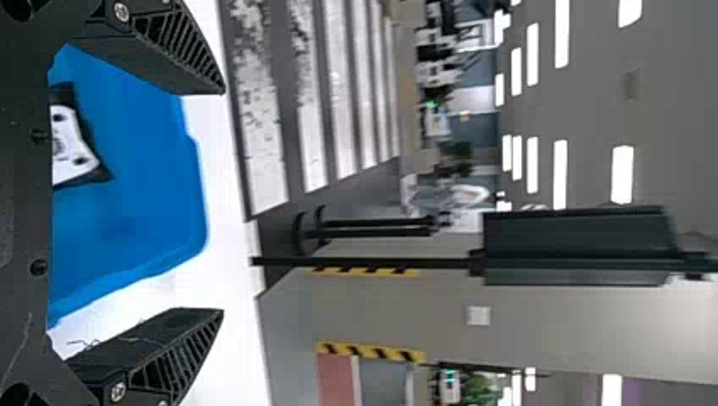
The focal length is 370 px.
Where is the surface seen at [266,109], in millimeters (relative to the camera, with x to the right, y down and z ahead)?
(-542, -542, 2140)

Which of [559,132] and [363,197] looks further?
[559,132]

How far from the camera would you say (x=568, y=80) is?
17.970 ft

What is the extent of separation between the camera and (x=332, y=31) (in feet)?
10.725

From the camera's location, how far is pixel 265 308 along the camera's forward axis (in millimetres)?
2050

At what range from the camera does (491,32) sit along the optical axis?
9.957m

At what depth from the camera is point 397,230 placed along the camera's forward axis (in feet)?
7.875

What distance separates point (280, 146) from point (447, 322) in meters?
1.564

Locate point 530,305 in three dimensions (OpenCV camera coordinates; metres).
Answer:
(1.047, 0.635, 2.228)

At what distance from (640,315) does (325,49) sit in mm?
2881

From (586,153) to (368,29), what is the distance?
321.2 centimetres

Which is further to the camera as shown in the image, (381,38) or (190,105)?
(381,38)

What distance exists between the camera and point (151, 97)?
13.88 inches

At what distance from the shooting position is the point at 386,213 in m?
5.428

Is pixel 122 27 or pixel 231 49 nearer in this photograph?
pixel 122 27

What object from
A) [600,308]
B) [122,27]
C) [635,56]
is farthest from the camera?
[635,56]

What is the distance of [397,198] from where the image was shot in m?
6.303

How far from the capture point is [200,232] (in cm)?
38.2

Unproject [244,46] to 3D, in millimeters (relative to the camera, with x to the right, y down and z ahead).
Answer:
(-605, -820, 1922)

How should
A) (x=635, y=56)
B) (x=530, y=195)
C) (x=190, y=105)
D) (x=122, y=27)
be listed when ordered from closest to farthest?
(x=122, y=27) < (x=190, y=105) < (x=635, y=56) < (x=530, y=195)

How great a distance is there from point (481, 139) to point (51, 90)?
37.281ft

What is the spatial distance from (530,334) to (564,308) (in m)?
0.258

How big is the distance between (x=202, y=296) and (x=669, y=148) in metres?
3.654
